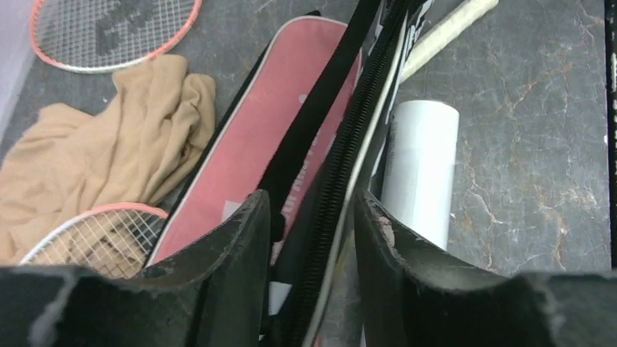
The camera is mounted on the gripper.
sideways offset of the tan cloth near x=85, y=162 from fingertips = 0.244 meters left
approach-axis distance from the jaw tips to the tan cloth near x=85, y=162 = 0.166 meters
